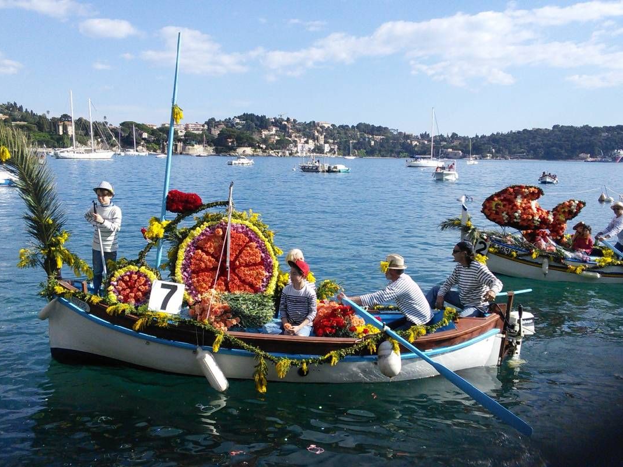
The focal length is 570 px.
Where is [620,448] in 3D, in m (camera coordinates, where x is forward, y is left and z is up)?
(7.16, -3.83, -2.66)

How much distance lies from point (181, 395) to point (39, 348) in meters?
3.51

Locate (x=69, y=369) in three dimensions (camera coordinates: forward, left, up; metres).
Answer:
(9.24, 3.90, -2.20)

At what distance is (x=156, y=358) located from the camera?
28.7 ft

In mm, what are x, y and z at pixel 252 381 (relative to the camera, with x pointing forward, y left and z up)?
(8812, 900, -2265)

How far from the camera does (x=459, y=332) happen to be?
8945mm

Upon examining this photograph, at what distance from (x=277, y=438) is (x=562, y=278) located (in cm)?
1170

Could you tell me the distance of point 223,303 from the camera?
8.79 m

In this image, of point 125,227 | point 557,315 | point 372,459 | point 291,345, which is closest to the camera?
point 372,459

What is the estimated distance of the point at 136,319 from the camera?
27.7ft

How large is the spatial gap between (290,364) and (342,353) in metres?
0.75

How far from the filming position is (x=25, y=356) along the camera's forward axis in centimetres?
990

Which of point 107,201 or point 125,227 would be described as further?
point 125,227

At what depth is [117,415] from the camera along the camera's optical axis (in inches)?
307

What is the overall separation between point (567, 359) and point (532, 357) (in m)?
0.63

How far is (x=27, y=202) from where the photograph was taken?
29.1 ft

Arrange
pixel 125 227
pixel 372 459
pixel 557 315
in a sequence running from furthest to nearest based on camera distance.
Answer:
pixel 125 227
pixel 557 315
pixel 372 459

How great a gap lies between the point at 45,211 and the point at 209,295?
2920mm

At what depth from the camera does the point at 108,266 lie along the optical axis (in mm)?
9663

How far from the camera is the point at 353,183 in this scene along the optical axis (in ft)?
235

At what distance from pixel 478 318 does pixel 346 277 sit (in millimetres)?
7839

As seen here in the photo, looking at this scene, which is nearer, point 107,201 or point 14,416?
point 14,416
